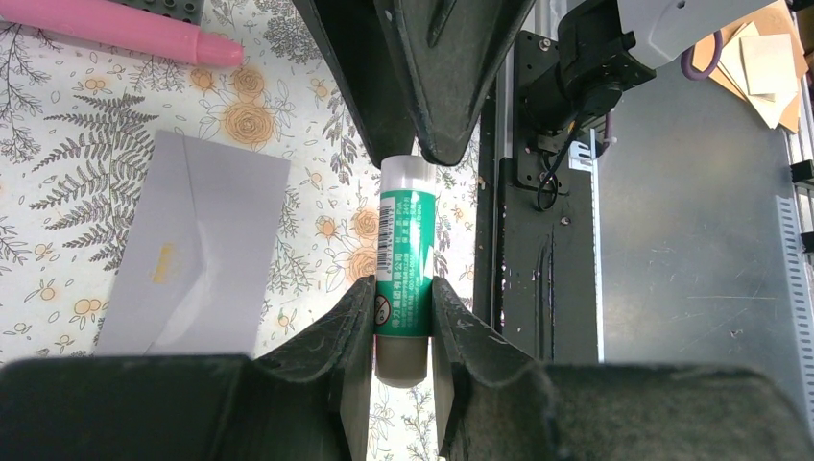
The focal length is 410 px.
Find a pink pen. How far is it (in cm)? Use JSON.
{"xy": [103, 21], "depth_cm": 32.3}
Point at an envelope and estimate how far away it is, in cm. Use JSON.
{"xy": [184, 307], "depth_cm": 32.7}
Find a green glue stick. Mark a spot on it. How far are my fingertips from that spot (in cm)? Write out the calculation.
Where the fingertips would meet: pixel (402, 287), depth ≈ 14.9 cm
Green glue stick: pixel (408, 173), depth ≈ 13.7 cm
Ahead = object depth - fingertip depth = 13.7 - 14.9 = -1.2 cm
Right of the fingertips ≈ 0.2 cm
Down from the fingertips ≈ -3.9 cm
Total distance = √(ahead² + right² + down²) = √((-1.2)² + 0.2² + (-3.9)²) = 4.1 cm
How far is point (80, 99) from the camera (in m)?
0.332
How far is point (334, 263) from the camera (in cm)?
37.4
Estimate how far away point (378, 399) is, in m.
0.363
